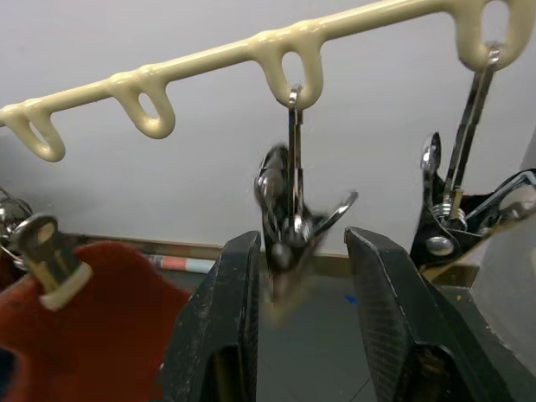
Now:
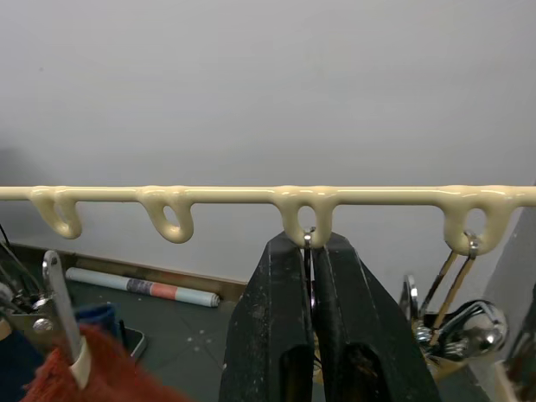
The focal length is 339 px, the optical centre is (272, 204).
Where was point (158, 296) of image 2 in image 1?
[169, 268]
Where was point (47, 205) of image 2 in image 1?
moved
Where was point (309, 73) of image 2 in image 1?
hidden
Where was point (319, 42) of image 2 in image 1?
out of view
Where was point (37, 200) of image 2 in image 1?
moved
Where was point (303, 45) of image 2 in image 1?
out of view
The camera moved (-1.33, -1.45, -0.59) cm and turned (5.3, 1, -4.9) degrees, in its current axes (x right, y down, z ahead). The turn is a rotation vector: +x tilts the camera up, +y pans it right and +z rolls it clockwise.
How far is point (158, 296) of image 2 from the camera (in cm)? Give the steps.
In image 1: (169, 268)
Lens distortion: small
With the camera's turn undone = (169, 268) rotated by (-5.3, -1, 4.9) degrees = (154, 292)
Parallax in x = 154 − 158 = -4 px, too small to triangulate
Depth by eye ≈ 113.2 cm
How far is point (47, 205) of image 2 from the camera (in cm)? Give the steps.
In image 1: it moved, so can't triangulate
Depth by eye ≈ 9.8 cm
